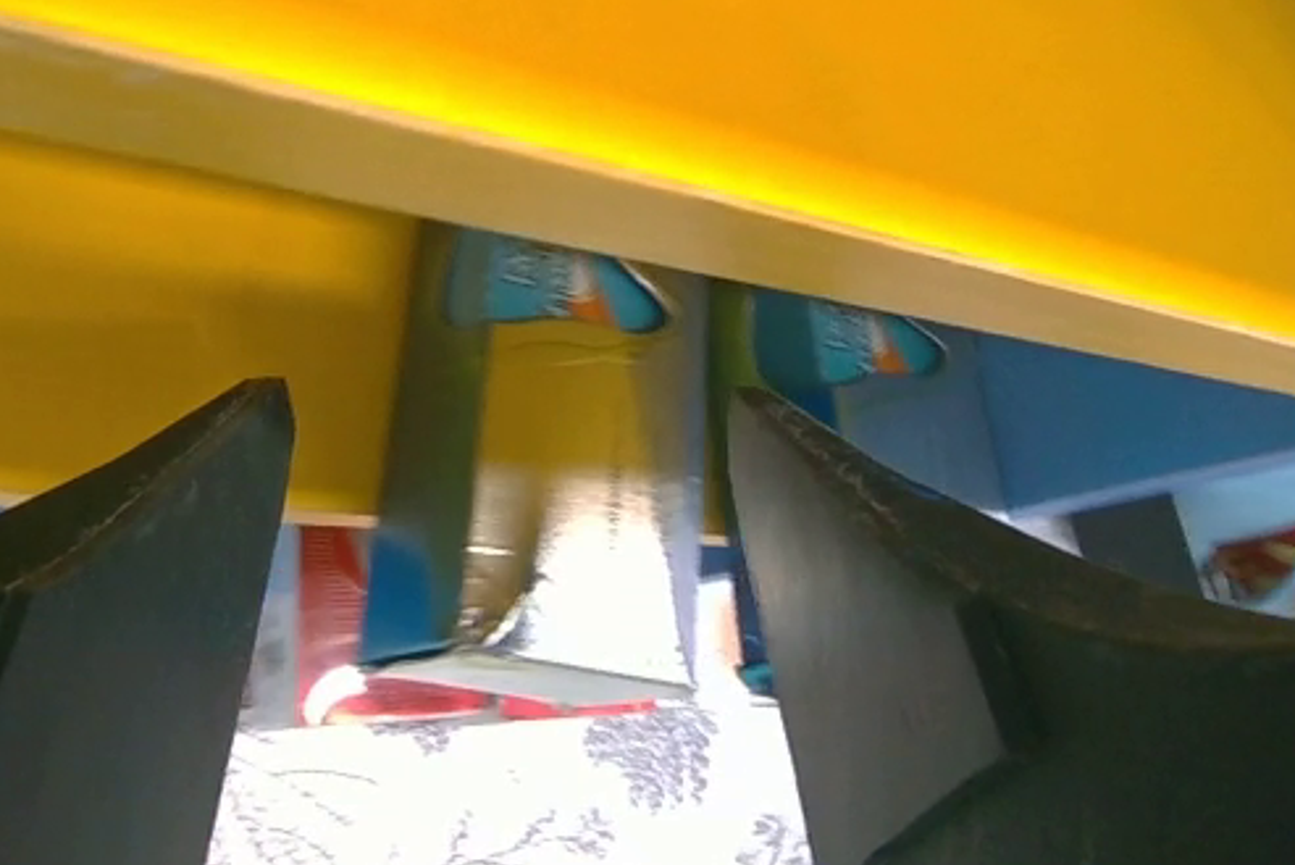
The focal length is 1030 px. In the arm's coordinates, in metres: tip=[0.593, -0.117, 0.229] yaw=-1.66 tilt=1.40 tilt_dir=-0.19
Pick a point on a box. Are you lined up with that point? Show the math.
Box: at (545, 469)
Spot straight below the gripper: (505, 407)
Error right in the picture ≈ 0.021 m
Error up in the picture ≈ 0.001 m
Picture right, in the arm's axes = (cos(yaw), sin(yaw)) = (cos(-1.66), sin(-1.66)) = (-0.089, -0.996)
Picture up, in the arm's axes = (-sin(yaw), cos(yaw)) = (0.996, -0.089)
Move = error right × picture right + error up × picture up = 0.021 × (-0.089, -0.996) + 0.001 × (0.996, -0.089) = (-0.001, -0.021) m
Goal = tip + move = (0.593, -0.117) + (-0.001, -0.021) = (0.592, -0.138) m
Distance to move = √((-0.001)² + (-0.021)²) = 0.021 m
Lined up (within 0.02 m)? 0.021 ≥ 0.02, so no
